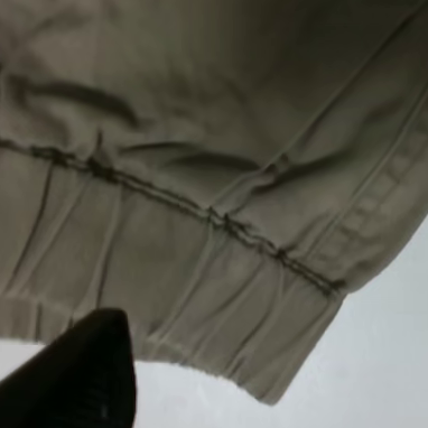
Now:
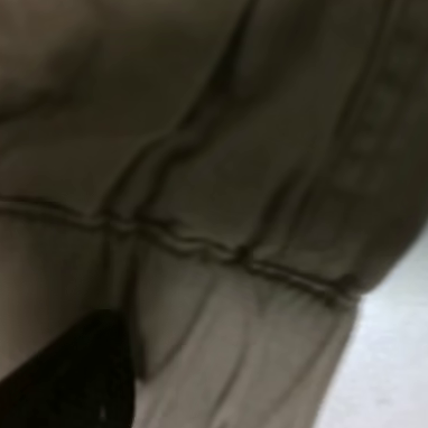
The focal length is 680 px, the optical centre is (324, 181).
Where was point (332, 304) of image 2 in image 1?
[327, 294]
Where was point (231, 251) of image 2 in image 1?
[276, 249]
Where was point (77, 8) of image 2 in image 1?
[224, 93]
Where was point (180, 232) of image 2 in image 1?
[250, 232]
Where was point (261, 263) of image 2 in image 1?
[291, 261]
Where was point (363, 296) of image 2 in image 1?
[348, 294]
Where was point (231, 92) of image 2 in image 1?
[298, 158]
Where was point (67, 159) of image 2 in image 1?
[198, 175]
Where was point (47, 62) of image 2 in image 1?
[200, 119]
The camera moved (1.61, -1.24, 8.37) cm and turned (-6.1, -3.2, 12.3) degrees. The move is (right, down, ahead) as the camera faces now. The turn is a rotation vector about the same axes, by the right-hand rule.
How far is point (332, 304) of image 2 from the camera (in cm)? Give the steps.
Match in image 1: (327, 294)
Lens distortion: small
Corrected for the turn = (327, 294) rotated by (6.1, 3.2, -12.3) degrees = (381, 214)
Disparity in y = 214 - 304 = -90 px
Pixels from centre = 214 - 181 = 33 px
Depth = (focal length * move down - pixels from centre * move ahead) / disparity = (680 * (-1.24) - 33 * 8.37) / (-90) = (-843.2 - 276.21) / (-90) = -1119.41 / (-90) = 12.4 cm
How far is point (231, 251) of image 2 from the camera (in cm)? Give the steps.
Match in image 1: (276, 249)
Lens distortion: small
Corrected for the turn = (276, 249) rotated by (6.1, 3.2, -12.3) degrees = (322, 181)
Disparity in x = 322 - 231 = 91 px
Pixels from centre = 322 - 324 = -2 px
Depth = (focal length * move right - pixels from centre * move ahead) / disparity = (680 * 1.61 - (-2) * 8.37) / 91 = (1094.8 - (-16.74)) / 91 = 1111.54 / 91 = 12.2 cm
